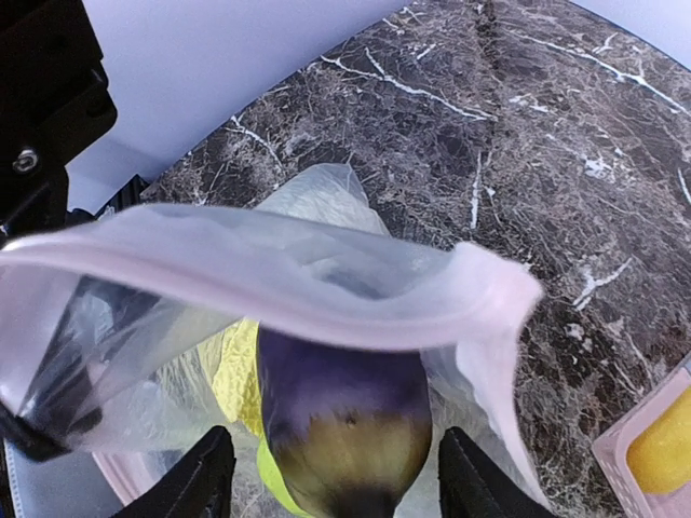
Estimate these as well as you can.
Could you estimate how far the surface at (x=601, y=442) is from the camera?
7.7 inches
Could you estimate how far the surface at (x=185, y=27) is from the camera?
16.0 inches
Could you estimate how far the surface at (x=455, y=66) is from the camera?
15.4 inches
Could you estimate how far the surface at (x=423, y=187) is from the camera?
13.4 inches
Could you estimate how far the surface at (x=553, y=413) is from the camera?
8.7 inches
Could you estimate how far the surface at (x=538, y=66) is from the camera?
13.7 inches
